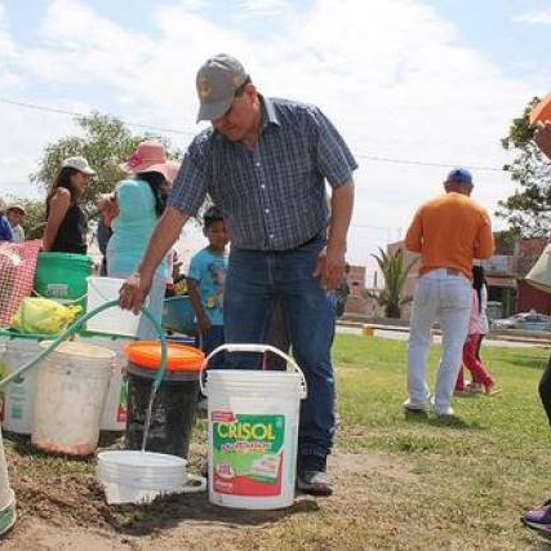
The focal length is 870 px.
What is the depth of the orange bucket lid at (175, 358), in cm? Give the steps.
Edge pixels: (124, 354), (205, 358)
Physical size ≈ 38.4 cm
Apparent size = √((205 − 124)² + (358 − 354)²) = 81 px
Distance = focal length × physical size ÷ apparent size = 870 × 38.4 ÷ 81 = 412.4 cm
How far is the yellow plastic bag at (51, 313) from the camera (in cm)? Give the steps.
Edge pixels: (16, 311), (74, 321)
Physical size ≈ 32.9 cm
Apparent size = √((74 − 16)² + (321 − 311)²) = 59 px
Distance = focal length × physical size ÷ apparent size = 870 × 32.9 ÷ 59 = 485.1 cm
